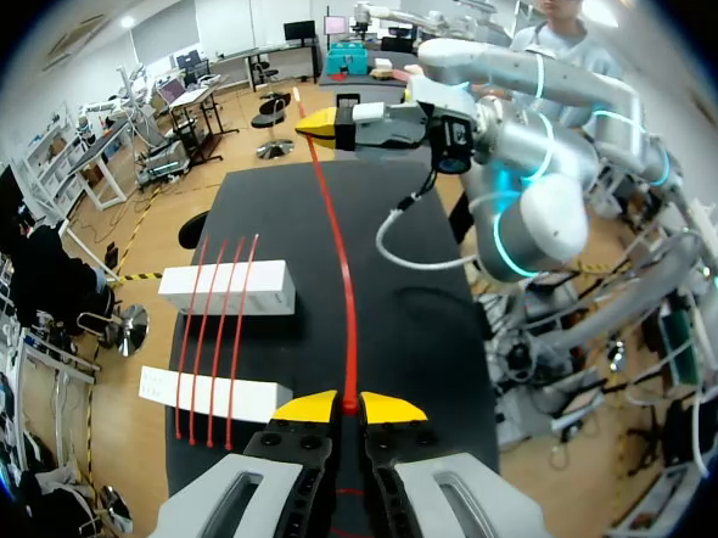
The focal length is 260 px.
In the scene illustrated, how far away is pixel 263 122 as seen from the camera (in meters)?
1.785

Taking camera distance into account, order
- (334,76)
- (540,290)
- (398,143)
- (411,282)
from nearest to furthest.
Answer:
(398,143)
(411,282)
(540,290)
(334,76)

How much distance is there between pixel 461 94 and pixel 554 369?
1293mm

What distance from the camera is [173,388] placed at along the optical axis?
12.25 inches

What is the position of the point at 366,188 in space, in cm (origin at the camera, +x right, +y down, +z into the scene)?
(2.4, -23.8, 73.1)

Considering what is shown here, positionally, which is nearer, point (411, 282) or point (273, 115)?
point (411, 282)

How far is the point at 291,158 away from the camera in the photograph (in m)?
2.153

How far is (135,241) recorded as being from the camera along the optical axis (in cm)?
161.8

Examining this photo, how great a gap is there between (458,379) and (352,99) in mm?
1677

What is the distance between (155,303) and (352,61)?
84.20 inches

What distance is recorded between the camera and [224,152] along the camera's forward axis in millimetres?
2267

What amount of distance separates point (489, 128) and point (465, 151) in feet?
0.190

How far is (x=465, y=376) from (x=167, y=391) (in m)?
0.556

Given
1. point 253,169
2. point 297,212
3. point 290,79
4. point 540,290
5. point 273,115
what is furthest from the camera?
point 290,79

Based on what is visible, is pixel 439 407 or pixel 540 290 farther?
pixel 540 290

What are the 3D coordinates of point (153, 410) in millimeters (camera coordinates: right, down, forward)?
(-1204, 812, 975)

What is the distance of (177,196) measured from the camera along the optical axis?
1.905 m

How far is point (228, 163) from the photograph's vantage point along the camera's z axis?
214.4 cm

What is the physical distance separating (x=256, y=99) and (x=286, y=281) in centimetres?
404.8

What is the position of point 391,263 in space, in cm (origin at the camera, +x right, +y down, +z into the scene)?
(7.4, -1.3, 59.1)

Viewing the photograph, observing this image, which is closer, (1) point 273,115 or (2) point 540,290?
(2) point 540,290

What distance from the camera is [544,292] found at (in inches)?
41.29

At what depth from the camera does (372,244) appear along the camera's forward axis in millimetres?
619
